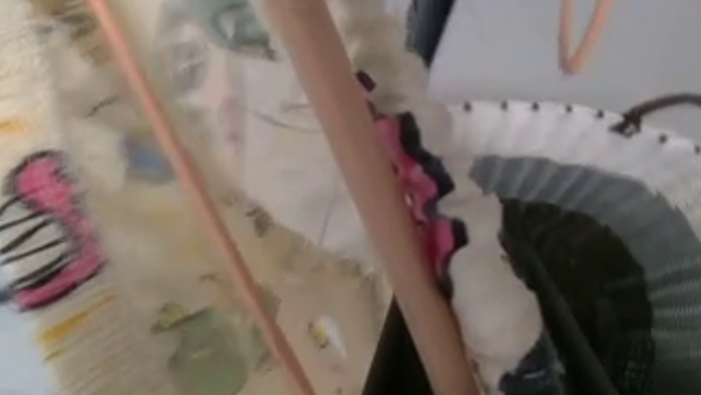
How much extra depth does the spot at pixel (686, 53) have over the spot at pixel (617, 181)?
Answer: 0.390 meters.
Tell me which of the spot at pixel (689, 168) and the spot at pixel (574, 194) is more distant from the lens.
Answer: the spot at pixel (574, 194)
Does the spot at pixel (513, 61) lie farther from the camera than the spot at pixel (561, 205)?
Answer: Yes.
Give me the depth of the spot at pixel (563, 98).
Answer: Around 1.267 meters.
